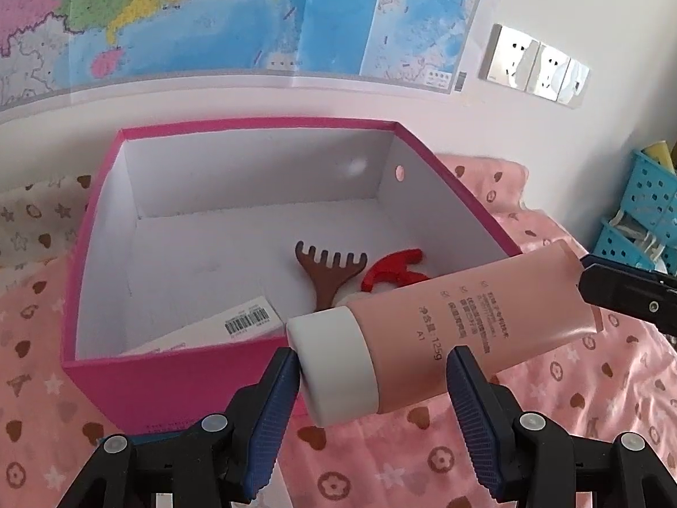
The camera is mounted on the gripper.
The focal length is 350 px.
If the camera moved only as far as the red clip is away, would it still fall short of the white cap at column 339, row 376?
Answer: no
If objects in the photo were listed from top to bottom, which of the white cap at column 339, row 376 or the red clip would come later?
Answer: the white cap
